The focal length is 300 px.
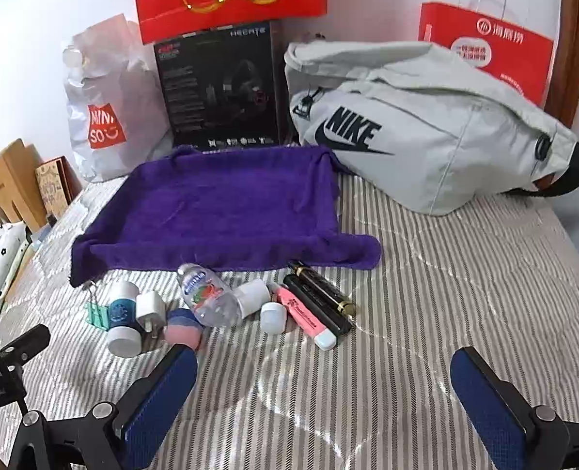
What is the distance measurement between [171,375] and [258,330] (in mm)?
181

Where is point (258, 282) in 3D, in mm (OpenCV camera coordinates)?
(-29, 44, 274)

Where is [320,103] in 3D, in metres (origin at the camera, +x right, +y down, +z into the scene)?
(0.044, -0.205, 0.429)

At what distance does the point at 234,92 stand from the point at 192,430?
48.3 centimetres

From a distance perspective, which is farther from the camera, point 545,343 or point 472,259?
point 472,259

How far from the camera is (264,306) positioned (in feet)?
0.86

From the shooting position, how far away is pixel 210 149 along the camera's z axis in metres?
0.55

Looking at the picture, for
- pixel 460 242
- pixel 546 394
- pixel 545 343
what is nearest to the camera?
pixel 546 394

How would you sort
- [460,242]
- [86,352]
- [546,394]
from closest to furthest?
[546,394], [86,352], [460,242]

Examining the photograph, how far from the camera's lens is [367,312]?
26.5cm

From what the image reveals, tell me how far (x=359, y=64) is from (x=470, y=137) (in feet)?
0.65

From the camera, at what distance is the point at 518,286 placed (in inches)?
10.23

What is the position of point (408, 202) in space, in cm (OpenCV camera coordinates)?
(15.3, -4.5, 36.2)

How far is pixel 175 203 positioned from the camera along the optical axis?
0.43 m

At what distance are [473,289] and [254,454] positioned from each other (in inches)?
10.43

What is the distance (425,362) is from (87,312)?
38.1 centimetres

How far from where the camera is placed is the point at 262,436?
0.625ft

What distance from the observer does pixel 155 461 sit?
17.5 cm

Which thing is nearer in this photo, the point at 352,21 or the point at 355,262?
the point at 355,262

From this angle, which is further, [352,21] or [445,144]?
[352,21]

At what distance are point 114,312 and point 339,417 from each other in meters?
0.23

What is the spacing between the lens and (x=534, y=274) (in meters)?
0.27

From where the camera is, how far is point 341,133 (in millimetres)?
398
